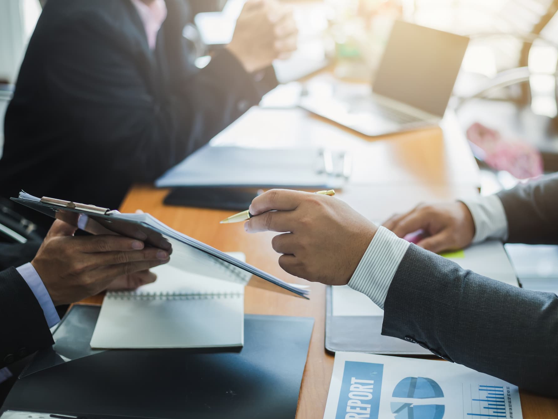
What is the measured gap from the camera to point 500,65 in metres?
2.93

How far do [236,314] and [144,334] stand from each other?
5.9 inches

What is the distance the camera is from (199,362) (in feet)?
2.58

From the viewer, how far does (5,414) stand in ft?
2.33

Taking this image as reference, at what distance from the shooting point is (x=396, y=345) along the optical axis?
79 cm

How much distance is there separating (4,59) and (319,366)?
342 centimetres

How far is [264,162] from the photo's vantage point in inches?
53.0

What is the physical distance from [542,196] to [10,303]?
101 centimetres

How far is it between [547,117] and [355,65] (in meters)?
0.89

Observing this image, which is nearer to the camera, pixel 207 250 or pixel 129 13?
pixel 207 250

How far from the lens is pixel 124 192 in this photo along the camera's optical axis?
1353 mm

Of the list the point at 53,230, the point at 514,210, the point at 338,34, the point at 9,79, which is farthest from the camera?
the point at 9,79

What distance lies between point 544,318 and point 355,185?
66 cm

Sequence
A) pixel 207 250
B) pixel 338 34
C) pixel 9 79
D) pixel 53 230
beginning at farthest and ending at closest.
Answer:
pixel 9 79 > pixel 338 34 > pixel 53 230 > pixel 207 250

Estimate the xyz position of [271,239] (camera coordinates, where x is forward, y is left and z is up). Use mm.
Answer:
(1082, 16, -64)

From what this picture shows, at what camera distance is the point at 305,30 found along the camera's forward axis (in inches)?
85.8

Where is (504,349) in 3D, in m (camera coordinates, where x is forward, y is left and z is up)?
(0.67, -0.30, -0.18)

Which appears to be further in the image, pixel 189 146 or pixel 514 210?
pixel 189 146

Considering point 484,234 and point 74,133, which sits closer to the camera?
point 484,234

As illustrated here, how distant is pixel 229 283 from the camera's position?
0.93m

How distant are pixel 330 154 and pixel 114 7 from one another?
65 centimetres

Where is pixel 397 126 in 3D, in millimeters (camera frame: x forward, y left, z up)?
(1547, -359, 253)

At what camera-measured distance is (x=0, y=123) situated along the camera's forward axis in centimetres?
258
